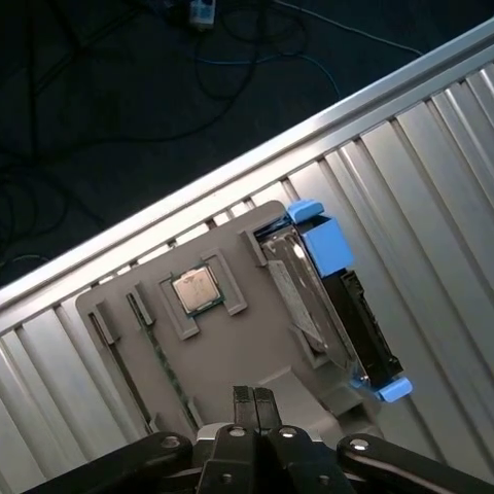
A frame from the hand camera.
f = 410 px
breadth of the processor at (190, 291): 3 cm.
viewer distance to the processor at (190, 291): 35 cm.
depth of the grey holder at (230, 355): 36 cm.
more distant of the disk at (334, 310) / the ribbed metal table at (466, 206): The ribbed metal table.
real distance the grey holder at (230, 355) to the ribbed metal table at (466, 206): 26 cm.
